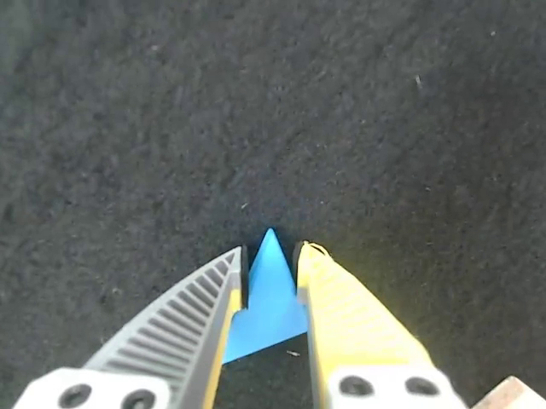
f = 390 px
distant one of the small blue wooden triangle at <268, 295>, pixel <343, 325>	The small blue wooden triangle at <268, 295>.
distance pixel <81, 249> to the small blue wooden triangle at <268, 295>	5.9 cm.
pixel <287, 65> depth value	10.4 cm.
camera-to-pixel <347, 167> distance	11.4 cm.
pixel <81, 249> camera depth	12.0 cm.
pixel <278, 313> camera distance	12.2 cm.
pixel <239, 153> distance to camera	11.1 cm.
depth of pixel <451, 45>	10.4 cm.
